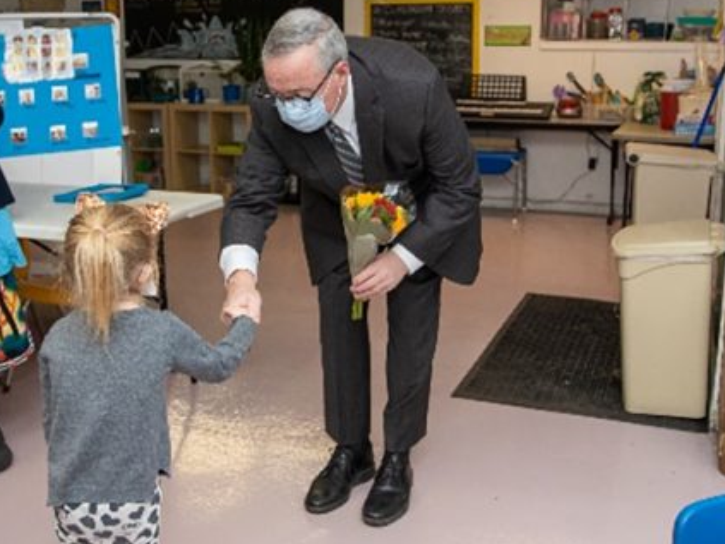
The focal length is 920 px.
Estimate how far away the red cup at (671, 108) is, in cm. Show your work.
Opposite edges: (669, 90), (667, 130)
True size ≈ 25.7 cm
Apparent size = sqrt((669 - 667)^2 + (130 - 90)^2) = 40 px
Distance = focal length * true size / apparent size = 920 * 25.7 / 40 = 591.1 cm
